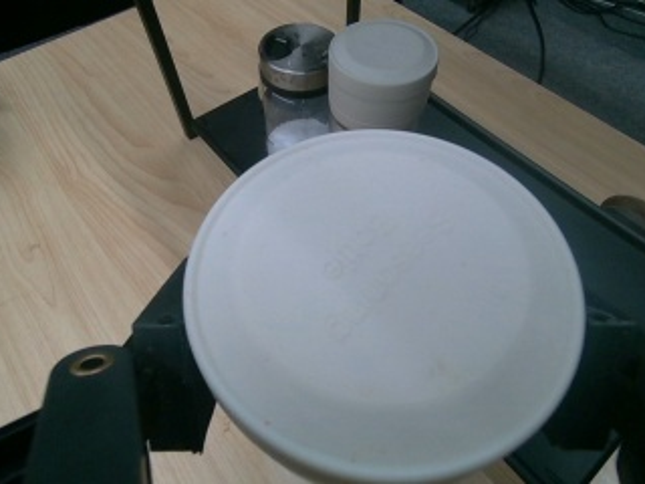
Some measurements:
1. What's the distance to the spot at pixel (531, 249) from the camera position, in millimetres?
About 76 mm from the camera.
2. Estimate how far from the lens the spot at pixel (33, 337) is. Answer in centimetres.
That's 29.6 cm.
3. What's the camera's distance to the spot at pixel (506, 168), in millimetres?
Around 366 mm.
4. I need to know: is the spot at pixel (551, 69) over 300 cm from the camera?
no
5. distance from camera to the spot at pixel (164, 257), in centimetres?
The depth is 33.0 cm.
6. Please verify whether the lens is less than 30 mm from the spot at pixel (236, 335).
no
